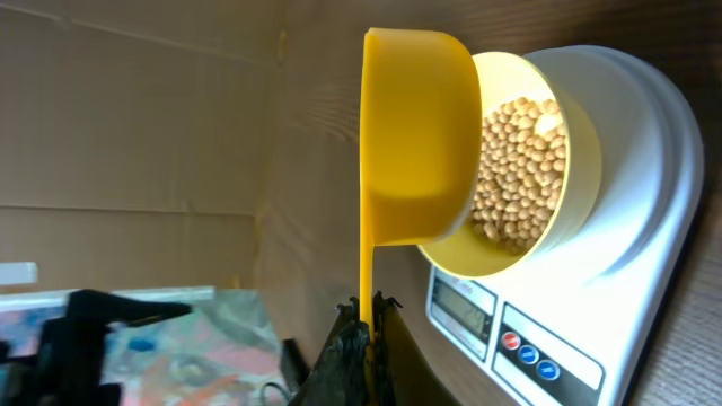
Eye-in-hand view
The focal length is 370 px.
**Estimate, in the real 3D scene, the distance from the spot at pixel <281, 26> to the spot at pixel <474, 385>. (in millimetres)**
849 mm.

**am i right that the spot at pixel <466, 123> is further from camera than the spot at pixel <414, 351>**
Yes.

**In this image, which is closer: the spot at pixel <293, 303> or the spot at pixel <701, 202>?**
The spot at pixel <701, 202>.

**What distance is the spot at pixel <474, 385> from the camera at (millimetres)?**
291 mm.

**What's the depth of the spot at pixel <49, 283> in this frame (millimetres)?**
809 mm.

